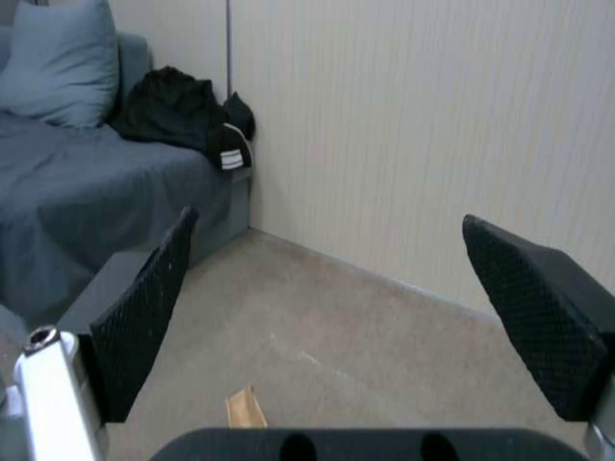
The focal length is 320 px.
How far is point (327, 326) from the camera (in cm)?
82.5
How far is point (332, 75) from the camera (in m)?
0.979
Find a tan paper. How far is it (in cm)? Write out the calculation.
Pixel: (244, 412)
Edges: (228, 419), (259, 406)
Apparent span = sqrt((259 - 228)^2 + (419 - 406)^2) = 34 px
True span: about 5.6 cm
Distance = focal length * true span / apparent span = 320 * 5.6 / 34 = 52.7 cm
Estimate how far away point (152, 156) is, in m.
0.871
